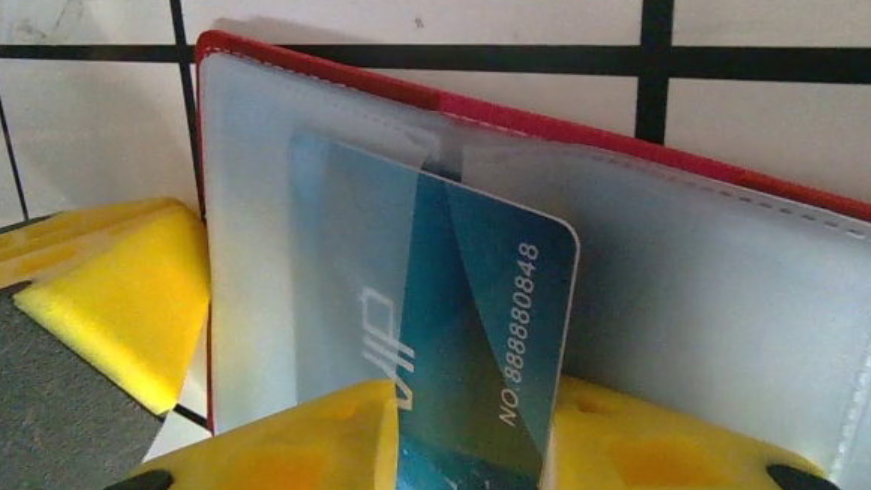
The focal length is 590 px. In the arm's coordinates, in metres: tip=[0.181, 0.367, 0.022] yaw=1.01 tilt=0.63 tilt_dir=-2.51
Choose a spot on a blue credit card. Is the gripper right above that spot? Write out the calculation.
Blue credit card: at (481, 336)
Where the gripper would land: (463, 410)
Error right in the image ≈ 0.009 m
Error up in the image ≈ 0.018 m
Image right, in the arm's axes = (cos(yaw), sin(yaw)) = (cos(1.01), sin(1.01)) = (0.532, 0.847)
Image up, in the arm's axes = (-sin(yaw), cos(yaw)) = (-0.847, 0.532)
Move = error right × image right + error up × image up = 0.009 × (0.532, 0.847) + 0.018 × (-0.847, 0.532) = (-0.010, 0.017) m
Target = tip + move = (0.181, 0.367) + (-0.010, 0.017) = (0.171, 0.384) m
Length of the move = √((-0.010)² + 0.017²) = 0.01972 m
Lined up (within 0.02 m)? 0.01972 < 0.02, so yes
